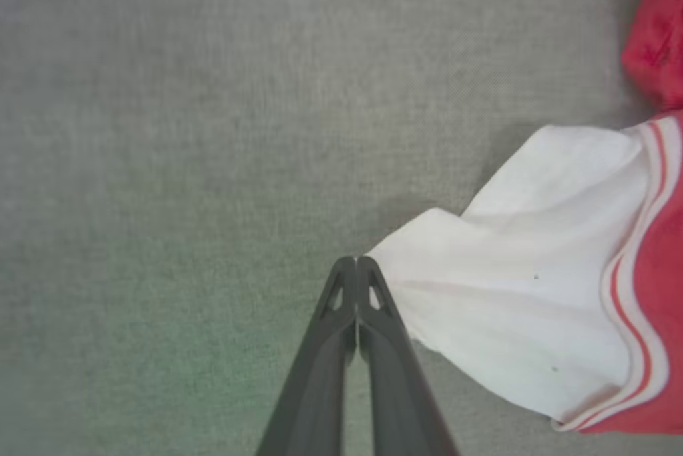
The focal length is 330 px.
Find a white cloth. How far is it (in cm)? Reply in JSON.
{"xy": [492, 271], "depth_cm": 12.8}
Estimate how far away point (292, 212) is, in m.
0.121
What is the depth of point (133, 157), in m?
0.111
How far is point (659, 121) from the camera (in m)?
0.131
